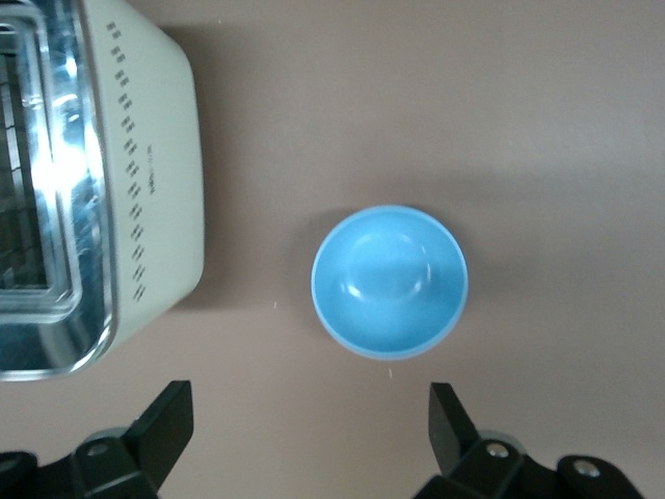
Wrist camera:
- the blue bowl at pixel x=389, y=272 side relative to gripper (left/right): right
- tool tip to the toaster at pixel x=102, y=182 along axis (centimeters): 6.3
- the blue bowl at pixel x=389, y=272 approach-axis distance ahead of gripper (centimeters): 22.2
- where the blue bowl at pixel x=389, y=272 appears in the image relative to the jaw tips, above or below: above
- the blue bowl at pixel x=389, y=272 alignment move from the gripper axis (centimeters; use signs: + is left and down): (-6.1, -2.5)
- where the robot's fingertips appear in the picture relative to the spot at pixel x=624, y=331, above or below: below
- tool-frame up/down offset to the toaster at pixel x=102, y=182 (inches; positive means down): -3.8
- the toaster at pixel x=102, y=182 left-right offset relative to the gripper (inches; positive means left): 4.6
